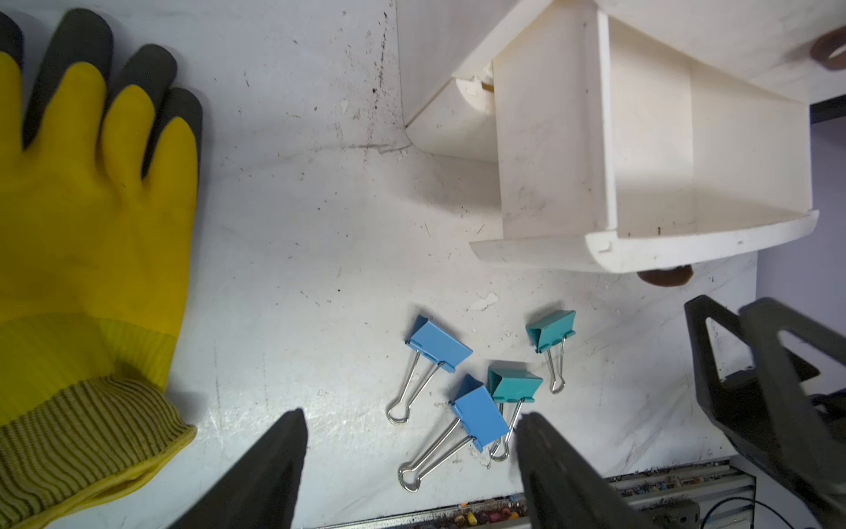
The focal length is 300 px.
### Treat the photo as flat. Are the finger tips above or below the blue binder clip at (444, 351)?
Below

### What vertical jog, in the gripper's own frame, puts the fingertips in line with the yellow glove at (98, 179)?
55 mm up

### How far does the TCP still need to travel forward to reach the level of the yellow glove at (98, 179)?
90 mm

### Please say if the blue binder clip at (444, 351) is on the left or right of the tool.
Right

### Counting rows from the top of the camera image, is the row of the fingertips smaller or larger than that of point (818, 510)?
Smaller

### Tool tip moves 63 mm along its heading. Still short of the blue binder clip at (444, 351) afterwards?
Yes

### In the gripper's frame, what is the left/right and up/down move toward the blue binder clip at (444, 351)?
23 mm right; 86 mm down

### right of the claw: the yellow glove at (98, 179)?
No

